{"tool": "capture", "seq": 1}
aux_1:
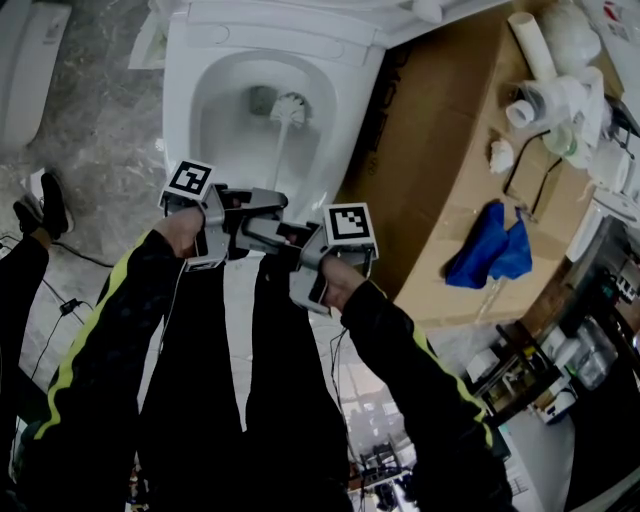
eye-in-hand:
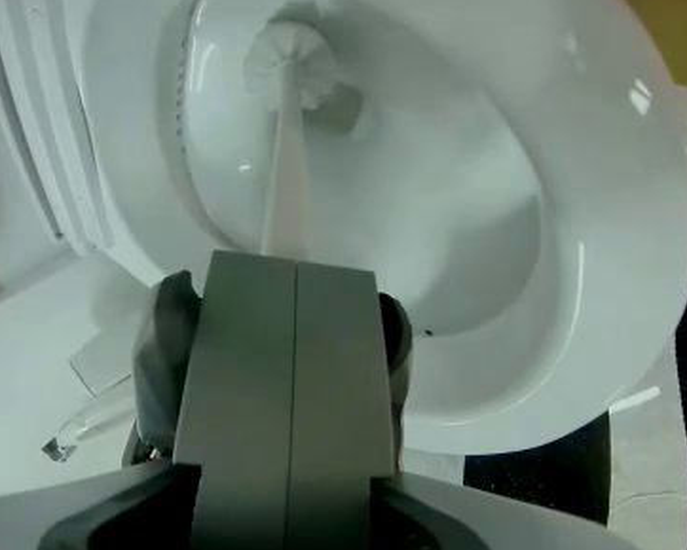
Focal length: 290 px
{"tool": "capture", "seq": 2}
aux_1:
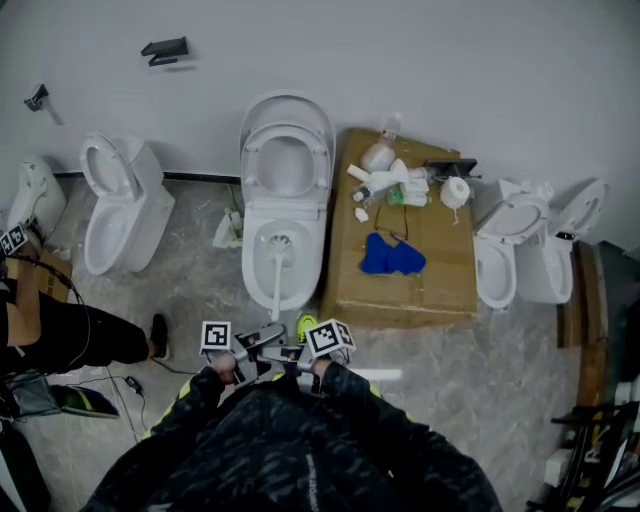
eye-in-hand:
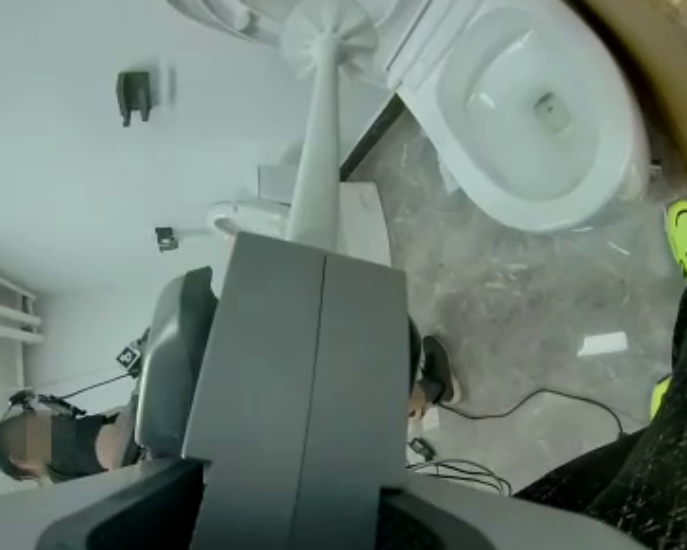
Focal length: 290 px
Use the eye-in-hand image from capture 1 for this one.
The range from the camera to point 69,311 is 72.9 cm.
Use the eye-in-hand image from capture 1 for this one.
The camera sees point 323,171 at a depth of 39.2 cm.
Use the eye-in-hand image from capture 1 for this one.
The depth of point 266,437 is 7.3 cm.
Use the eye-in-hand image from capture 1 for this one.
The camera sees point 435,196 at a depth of 30.6 cm.
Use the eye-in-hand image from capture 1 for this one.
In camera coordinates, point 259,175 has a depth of 37.1 cm.
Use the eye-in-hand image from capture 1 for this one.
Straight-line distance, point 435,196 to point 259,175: 22.1 cm.
